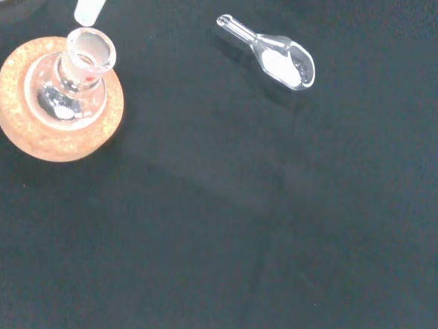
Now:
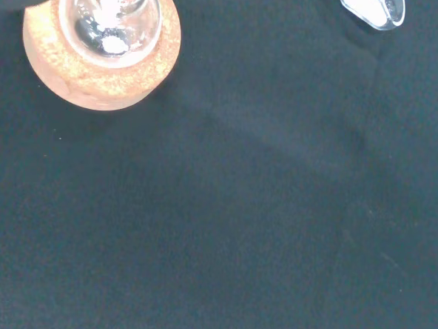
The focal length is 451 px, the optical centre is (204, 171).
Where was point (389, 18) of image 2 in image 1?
[302, 80]
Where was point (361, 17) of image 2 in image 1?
[279, 80]
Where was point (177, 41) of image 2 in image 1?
[120, 107]
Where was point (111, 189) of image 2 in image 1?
[66, 225]
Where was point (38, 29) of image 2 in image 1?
[7, 102]
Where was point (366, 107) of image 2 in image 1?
[284, 152]
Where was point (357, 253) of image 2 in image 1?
[278, 274]
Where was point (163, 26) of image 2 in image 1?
[108, 96]
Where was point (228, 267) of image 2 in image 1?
[166, 288]
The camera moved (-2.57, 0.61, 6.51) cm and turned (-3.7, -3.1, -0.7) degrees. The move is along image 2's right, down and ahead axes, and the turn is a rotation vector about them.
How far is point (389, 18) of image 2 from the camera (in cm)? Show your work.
Match in image 1: (302, 80)
Lens distortion: small
With the camera's turn undone = (302, 80) rotated by (3.7, 3.1, 0.7) degrees = (331, 49)
Parallax in x = 331 - 389 = -58 px
Pixels from centre = 331 - 204 = 127 px
Depth = (focal length * move right - pixels from centre * move ahead) / parallax = (451 * (-2.57) - 127 * 6.51) / (-58) = (-1159.07 - 826.77) / (-58) = -1985.84 / (-58) = 34.2 cm
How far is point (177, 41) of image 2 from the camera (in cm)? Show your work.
Match in image 1: (120, 107)
Lens distortion: small
With the camera's turn undone = (120, 107) rotated by (3.7, 3.1, 0.7) degrees = (145, 77)
Parallax in y = 77 - 41 = 36 px
Pixels from centre = 77 - 171 = -94 px
Depth = (focal length * move down - pixels from centre * move ahead) / parallax = (451 * 0.61 - (-94) * 6.51) / 36 = (275.11 - (-611.94)) / 36 = 887.05 / 36 = 24.6 cm
